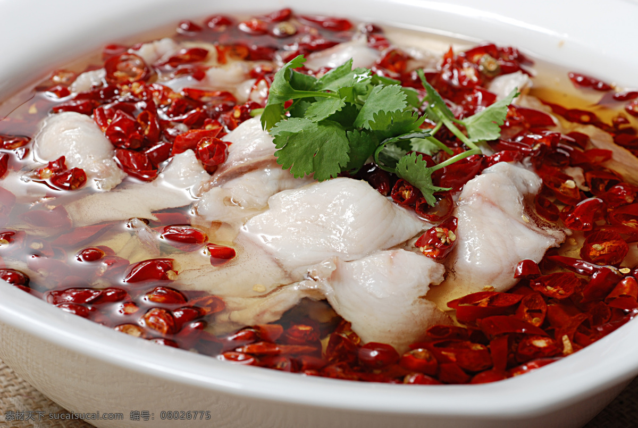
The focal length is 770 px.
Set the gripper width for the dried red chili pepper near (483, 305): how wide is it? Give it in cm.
0.9 centimetres.
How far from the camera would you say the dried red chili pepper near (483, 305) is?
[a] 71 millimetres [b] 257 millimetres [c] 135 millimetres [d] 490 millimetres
[b]
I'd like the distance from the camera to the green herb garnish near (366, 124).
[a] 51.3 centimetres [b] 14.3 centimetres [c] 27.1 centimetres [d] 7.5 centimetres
[c]
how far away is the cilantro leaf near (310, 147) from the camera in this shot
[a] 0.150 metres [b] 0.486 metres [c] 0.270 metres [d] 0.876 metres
[c]
